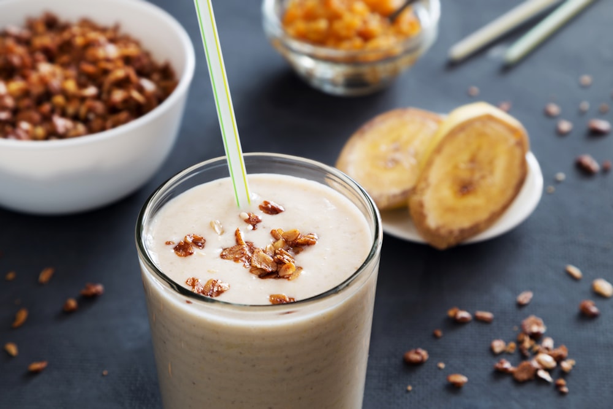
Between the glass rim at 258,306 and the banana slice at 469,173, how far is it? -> 18.7 centimetres
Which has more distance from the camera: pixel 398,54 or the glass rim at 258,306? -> pixel 398,54
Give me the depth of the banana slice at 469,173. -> 50.6 centimetres
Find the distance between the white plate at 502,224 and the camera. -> 50.3 centimetres
